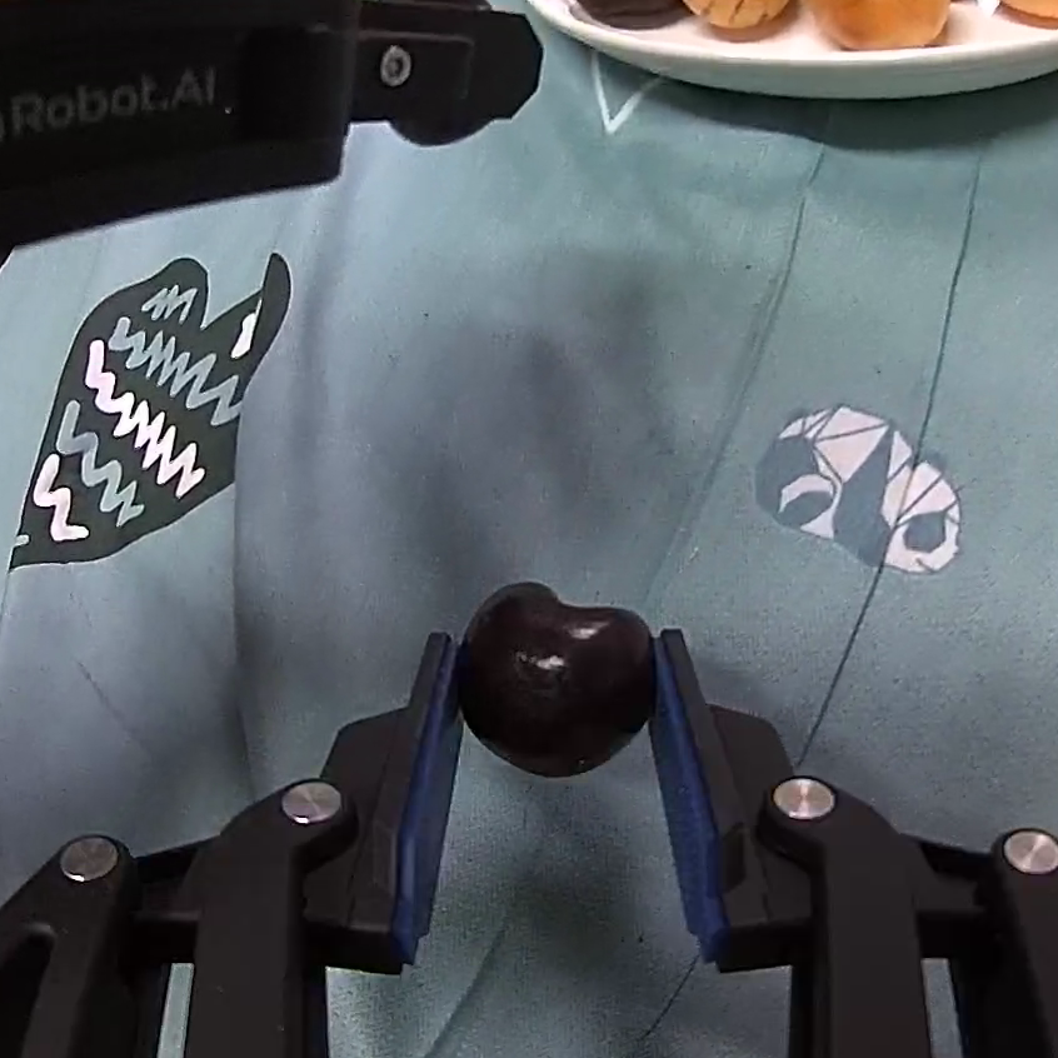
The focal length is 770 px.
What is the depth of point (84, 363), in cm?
27.1
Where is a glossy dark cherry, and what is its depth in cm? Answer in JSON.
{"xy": [553, 680], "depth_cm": 11.2}
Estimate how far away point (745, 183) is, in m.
0.20
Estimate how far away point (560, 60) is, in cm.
26.1
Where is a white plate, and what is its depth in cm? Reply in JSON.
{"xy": [991, 48], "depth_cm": 15.1}
